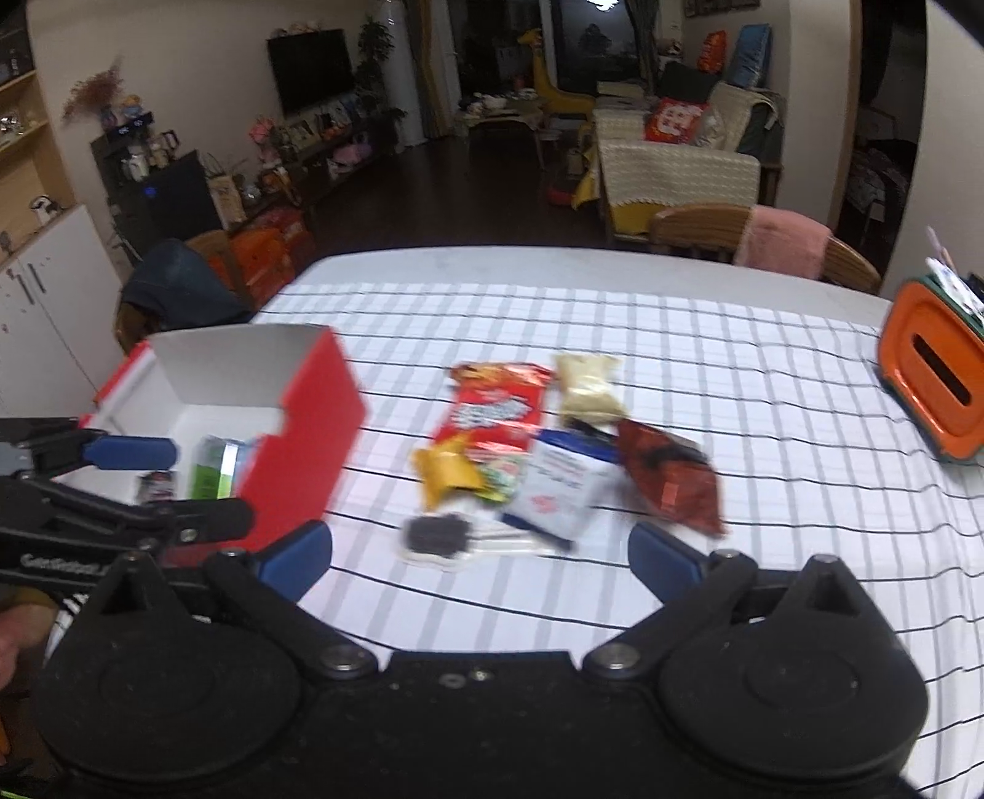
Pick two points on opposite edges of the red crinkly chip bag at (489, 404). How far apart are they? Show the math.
Real size: about 7.7 cm
Edge pixels: (456, 396), (541, 417)
Size in pixels = sqrt((541 - 456)^2 + (417 - 396)^2) = 88 px
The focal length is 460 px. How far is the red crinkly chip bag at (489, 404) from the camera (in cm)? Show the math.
Depth = focal length * real size / size in pixels = 460 * 7.7 / 88 = 40.2 cm
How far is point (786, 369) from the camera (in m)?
0.42
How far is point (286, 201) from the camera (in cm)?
258.1
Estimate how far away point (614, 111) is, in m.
2.20
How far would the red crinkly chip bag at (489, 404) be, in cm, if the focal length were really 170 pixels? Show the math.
Depth = focal length * real size / size in pixels = 170 * 7.7 / 88 = 14.9 cm
